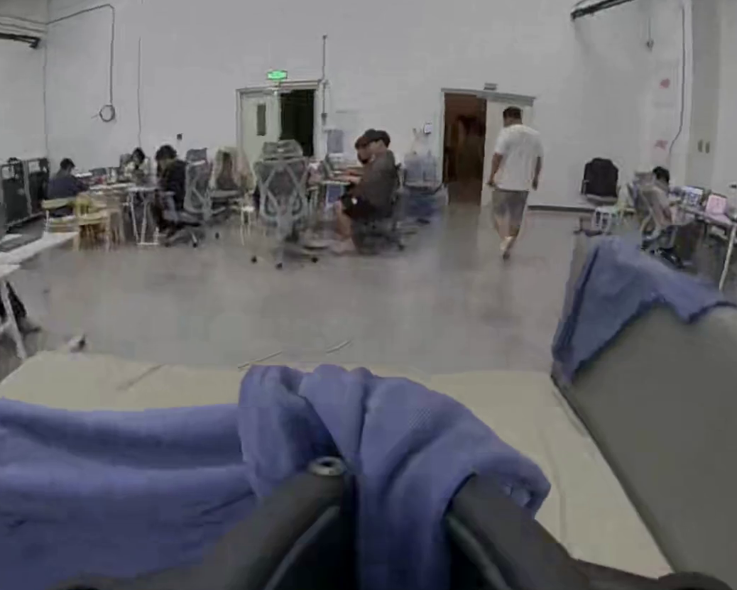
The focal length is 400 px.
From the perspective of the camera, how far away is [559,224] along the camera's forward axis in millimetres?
6143

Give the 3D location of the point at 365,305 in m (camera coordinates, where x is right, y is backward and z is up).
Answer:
(-0.025, -3.146, -0.083)

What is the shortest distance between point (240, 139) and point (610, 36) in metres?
7.160

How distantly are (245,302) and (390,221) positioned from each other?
6.991ft

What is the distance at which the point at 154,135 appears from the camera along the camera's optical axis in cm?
644.0

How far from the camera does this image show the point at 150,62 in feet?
19.340

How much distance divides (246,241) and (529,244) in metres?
3.627

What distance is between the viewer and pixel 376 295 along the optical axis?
132.67 inches

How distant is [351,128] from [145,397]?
20.469ft

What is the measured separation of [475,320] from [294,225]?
1.921 m

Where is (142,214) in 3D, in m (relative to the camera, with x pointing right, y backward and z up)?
(-2.959, -4.684, 1.005)

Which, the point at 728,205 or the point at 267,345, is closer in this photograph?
the point at 267,345

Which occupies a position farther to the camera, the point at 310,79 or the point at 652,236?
the point at 310,79

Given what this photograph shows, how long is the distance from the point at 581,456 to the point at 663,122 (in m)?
7.648

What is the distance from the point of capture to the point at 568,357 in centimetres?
106.3

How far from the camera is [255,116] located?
21.093 feet

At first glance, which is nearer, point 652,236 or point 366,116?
point 652,236

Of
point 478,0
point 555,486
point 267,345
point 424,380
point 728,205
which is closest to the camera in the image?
point 555,486

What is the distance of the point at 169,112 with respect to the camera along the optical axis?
628.8 centimetres

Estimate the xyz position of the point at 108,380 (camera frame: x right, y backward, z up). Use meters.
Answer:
(-0.900, -1.201, -0.307)

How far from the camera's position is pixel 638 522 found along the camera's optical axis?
27.25 inches

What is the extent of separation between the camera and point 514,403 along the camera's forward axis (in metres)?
1.169

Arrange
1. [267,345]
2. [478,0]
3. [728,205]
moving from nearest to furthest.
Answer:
[267,345]
[728,205]
[478,0]
